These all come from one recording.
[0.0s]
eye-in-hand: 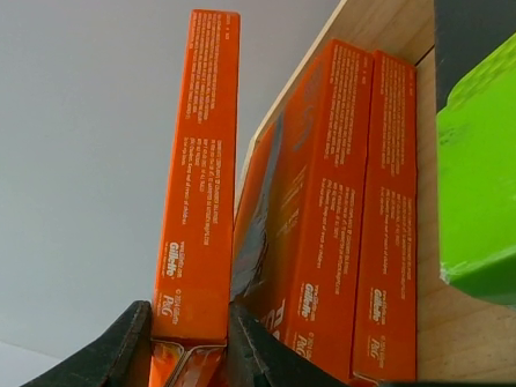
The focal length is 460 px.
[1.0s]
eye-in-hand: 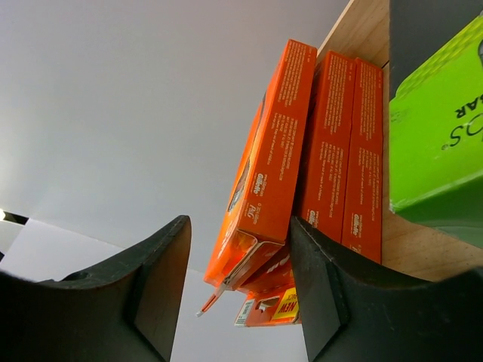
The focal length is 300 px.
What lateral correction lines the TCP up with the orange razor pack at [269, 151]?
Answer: Right: 1.9 centimetres
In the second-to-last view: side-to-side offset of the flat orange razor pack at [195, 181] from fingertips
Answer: Right: 0.4 centimetres
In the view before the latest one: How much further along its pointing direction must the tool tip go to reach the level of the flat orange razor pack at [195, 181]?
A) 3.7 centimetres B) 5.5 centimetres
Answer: A
